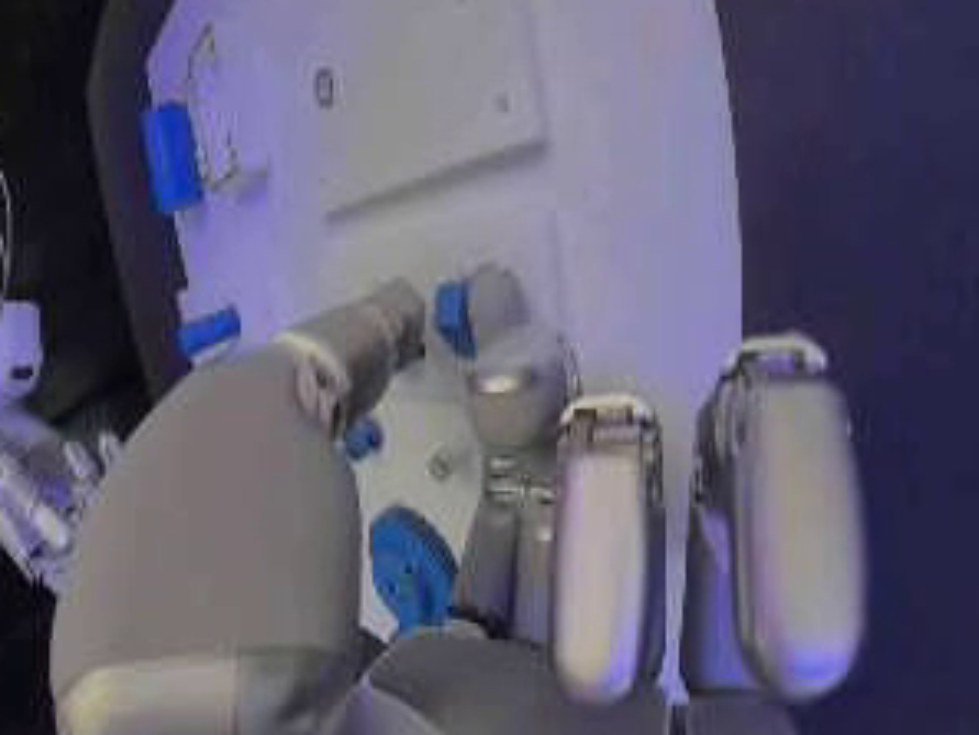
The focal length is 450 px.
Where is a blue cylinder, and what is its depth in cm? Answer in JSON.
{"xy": [169, 136], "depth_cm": 24.9}
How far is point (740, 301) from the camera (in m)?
0.100
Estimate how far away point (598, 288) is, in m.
0.125
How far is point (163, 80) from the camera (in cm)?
28.0
